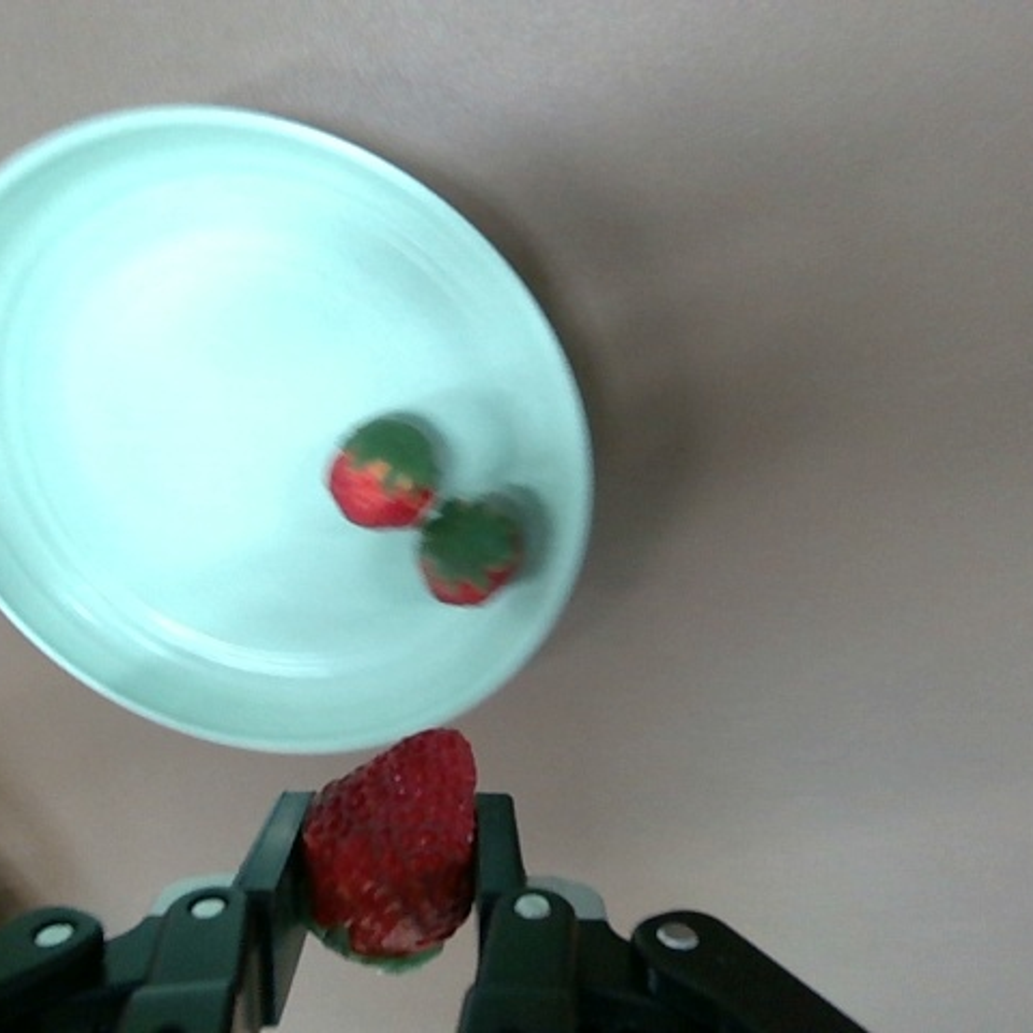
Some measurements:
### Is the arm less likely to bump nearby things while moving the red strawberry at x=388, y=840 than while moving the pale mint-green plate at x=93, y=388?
yes

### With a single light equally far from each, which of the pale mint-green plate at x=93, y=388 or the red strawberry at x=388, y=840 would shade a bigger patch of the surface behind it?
the pale mint-green plate

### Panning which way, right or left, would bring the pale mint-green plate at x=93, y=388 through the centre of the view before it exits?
left

